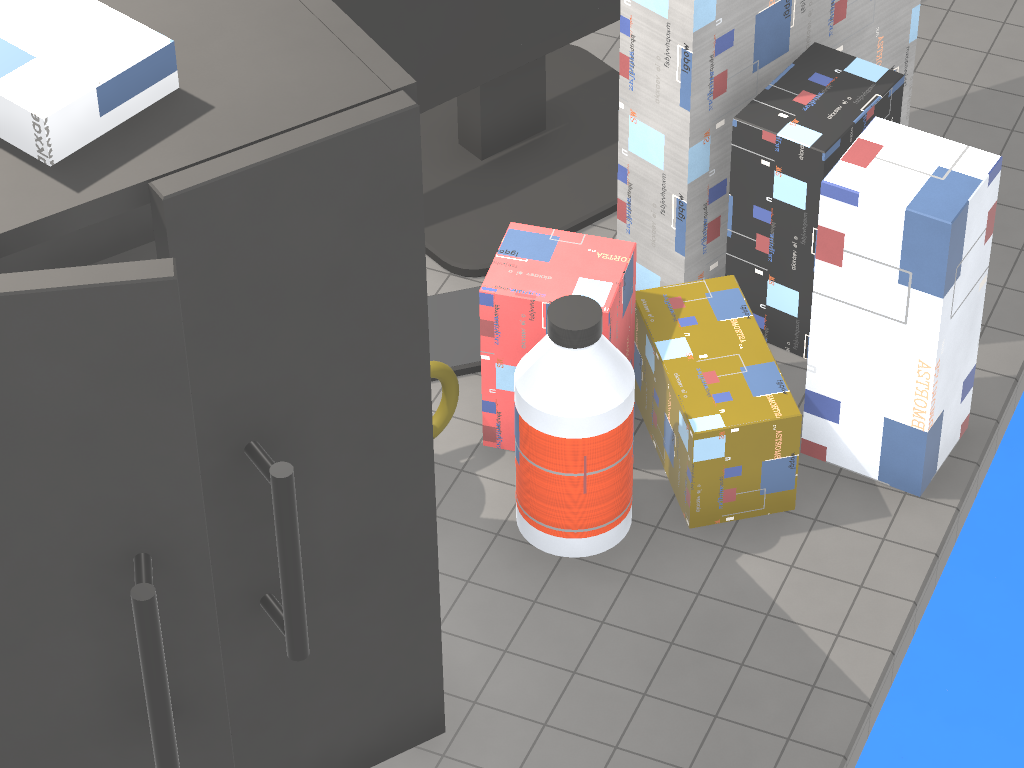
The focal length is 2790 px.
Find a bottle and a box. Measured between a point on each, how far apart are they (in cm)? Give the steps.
Bottle: at (574, 435), depth ≈ 152.1 cm
Box: at (898, 303), depth ≈ 153.6 cm
Difference in the image plane ≈ 19.2 cm
Depth difference = 153.6 - 152.1 = 1.5 cm
Total distance = √(difference in the image plane² + depth difference²) = √(19.2² + 1.5²) = 19.3 cm
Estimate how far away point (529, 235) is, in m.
1.61
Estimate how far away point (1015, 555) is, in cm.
261.0
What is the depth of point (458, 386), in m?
1.62
